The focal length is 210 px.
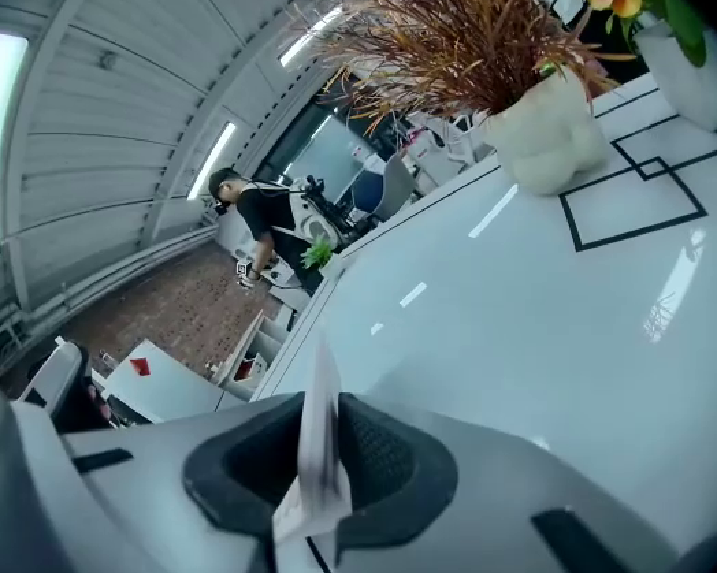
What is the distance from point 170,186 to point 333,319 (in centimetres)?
304.3

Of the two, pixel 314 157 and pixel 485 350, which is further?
pixel 314 157

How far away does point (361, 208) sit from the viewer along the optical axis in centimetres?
218.3

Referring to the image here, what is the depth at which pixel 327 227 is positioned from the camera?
0.925 m

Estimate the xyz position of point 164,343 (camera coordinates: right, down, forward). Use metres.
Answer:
(-2.211, 0.665, 1.712)

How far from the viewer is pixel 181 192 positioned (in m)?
2.304

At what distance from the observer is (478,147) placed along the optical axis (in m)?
1.122

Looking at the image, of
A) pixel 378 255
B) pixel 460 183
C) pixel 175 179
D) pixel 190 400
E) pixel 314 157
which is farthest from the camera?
pixel 314 157

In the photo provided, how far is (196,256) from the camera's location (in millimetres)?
3086

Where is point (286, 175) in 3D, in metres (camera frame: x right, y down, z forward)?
(-1.444, -2.347, 3.867)

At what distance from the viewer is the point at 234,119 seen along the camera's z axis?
2.280 meters

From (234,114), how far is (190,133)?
0.947 meters

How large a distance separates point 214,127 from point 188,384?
3.205 m

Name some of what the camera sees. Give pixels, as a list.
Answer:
- white pot (548, 131)
- calculator (318, 462)

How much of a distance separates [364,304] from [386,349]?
10.7 cm

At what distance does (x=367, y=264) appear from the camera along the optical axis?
395 mm

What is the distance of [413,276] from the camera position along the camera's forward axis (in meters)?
0.248

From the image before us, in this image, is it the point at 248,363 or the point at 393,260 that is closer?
the point at 393,260
